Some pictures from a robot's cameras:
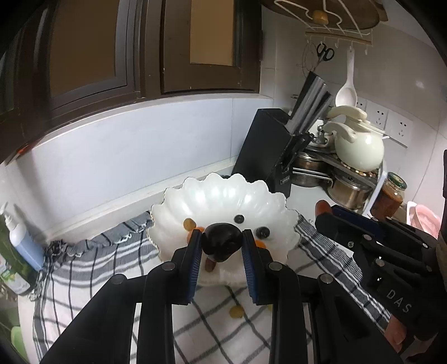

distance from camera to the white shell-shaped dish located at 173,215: 35.9 cm
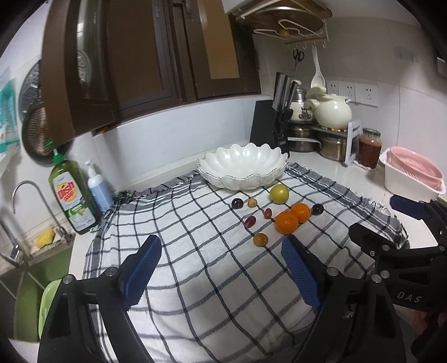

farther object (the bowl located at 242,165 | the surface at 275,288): the bowl located at 242,165
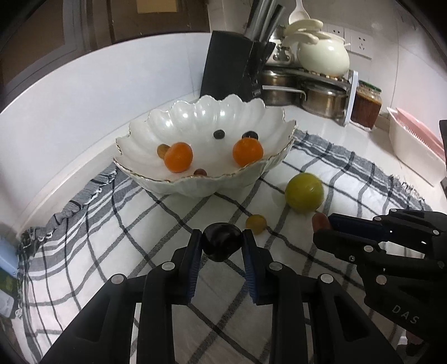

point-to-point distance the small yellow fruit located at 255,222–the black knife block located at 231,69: 31.9 cm
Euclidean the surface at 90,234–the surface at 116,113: 24.7 cm
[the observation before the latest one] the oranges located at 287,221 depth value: 30.5 cm
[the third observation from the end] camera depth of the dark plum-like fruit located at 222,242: 10.7 cm
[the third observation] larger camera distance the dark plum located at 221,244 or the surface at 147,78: the surface at 147,78
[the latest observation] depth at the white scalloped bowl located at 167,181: 16.6 cm
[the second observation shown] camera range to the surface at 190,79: 59.2 cm
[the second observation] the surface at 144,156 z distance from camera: 54.7 cm
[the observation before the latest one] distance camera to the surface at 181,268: 27.9 cm
